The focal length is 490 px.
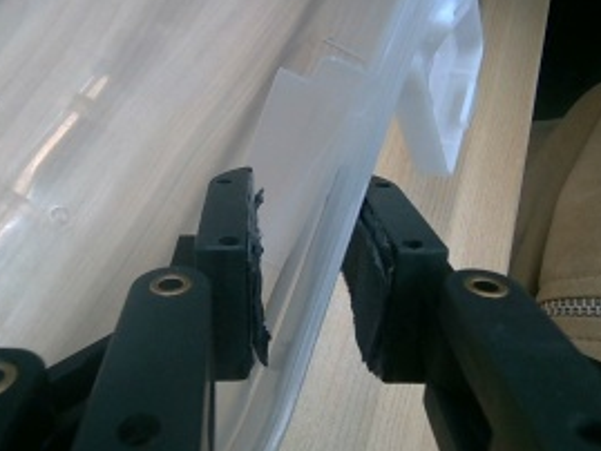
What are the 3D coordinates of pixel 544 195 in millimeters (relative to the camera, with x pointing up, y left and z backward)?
(14, -113, -234)

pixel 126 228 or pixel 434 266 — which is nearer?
pixel 434 266

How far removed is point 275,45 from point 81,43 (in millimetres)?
88

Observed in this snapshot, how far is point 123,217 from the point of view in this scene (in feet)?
0.571

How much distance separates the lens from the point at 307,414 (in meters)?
0.166

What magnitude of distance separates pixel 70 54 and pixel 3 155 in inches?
2.14

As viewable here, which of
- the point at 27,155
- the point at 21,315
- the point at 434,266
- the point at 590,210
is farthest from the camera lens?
the point at 590,210

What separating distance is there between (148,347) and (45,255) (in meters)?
0.121

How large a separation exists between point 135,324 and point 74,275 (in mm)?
110

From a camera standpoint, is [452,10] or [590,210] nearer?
[452,10]

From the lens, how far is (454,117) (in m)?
0.162

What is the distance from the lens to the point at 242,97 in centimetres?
21.2

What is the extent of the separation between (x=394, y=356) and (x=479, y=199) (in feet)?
0.529

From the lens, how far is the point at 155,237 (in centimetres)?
17.5

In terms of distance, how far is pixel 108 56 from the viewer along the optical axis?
20.0cm

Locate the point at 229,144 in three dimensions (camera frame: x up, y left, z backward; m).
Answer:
(0.034, 0.030, -0.201)

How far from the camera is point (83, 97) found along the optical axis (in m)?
0.189

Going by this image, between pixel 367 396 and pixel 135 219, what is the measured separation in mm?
105

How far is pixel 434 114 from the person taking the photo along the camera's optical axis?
0.128 metres

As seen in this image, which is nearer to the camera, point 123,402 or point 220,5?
point 123,402

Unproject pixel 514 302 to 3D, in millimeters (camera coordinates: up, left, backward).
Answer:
(-11, -31, -73)

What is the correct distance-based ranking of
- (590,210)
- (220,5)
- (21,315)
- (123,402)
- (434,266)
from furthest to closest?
(220,5) > (590,210) > (21,315) > (434,266) > (123,402)

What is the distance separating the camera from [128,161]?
18.4cm
